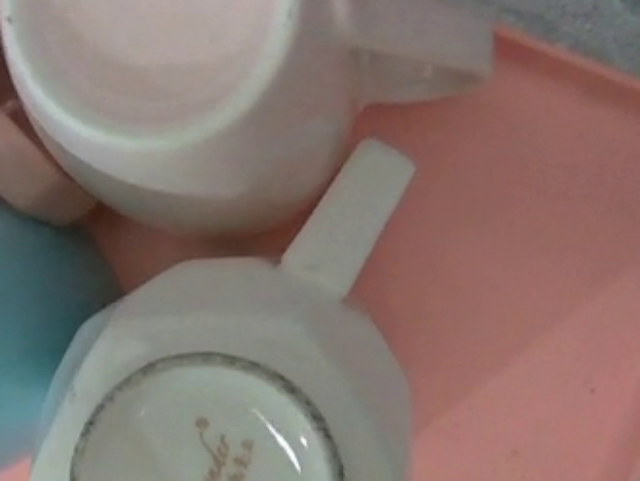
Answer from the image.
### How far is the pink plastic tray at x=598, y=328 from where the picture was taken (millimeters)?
Somewhere near 232 millimetres.

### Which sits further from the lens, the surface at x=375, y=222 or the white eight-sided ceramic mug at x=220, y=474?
The surface at x=375, y=222 is further away.

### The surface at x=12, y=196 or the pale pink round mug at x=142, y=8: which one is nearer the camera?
The closer one is the pale pink round mug at x=142, y=8.

